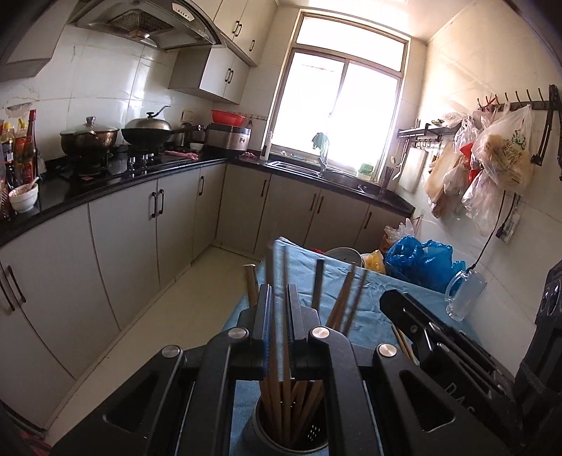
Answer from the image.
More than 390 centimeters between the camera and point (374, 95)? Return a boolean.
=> false
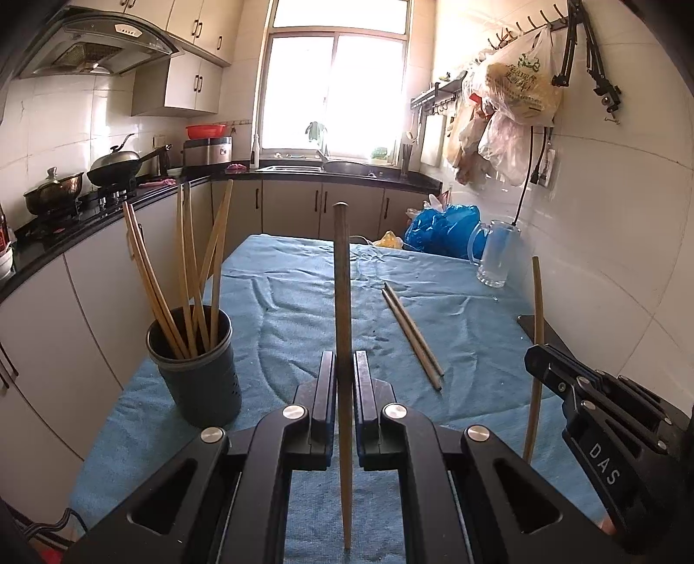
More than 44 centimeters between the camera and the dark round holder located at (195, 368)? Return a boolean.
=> false
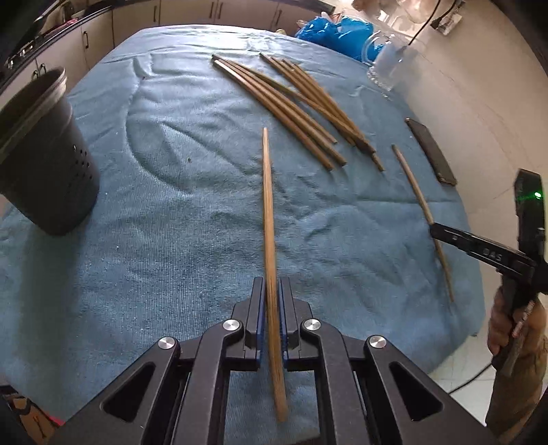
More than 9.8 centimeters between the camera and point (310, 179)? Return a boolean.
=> true
